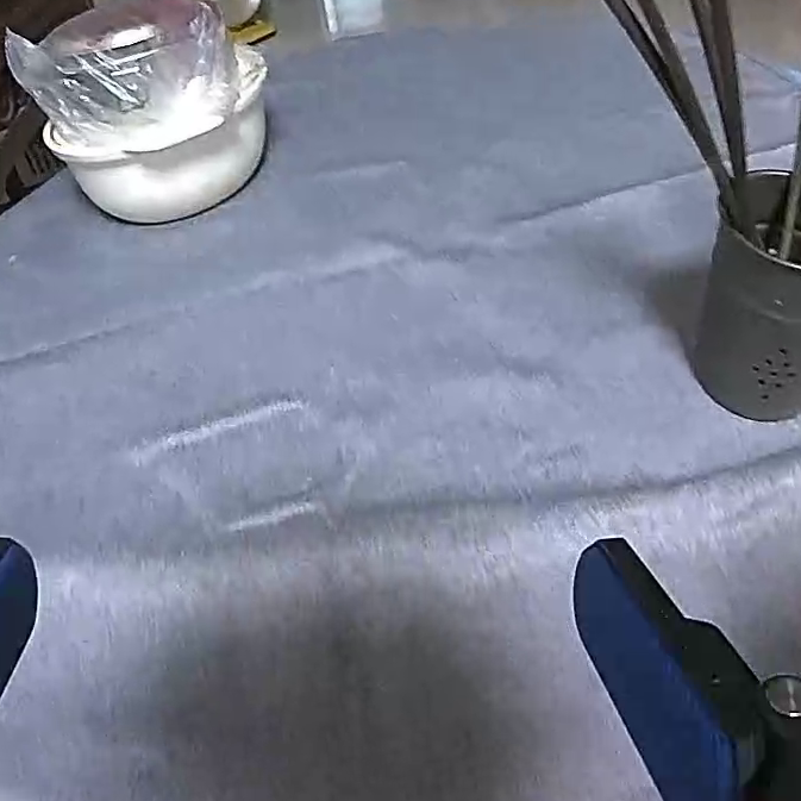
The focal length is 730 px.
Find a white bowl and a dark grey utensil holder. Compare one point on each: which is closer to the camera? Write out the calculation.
White bowl: pixel (171, 182), depth ~ 50.2 cm
Dark grey utensil holder: pixel (774, 317), depth ~ 26.6 cm
Comparison: 26.6 < 50.2
Closer to the camera: dark grey utensil holder
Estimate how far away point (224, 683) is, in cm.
27.4
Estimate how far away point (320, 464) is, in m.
0.35
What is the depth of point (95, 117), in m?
0.47
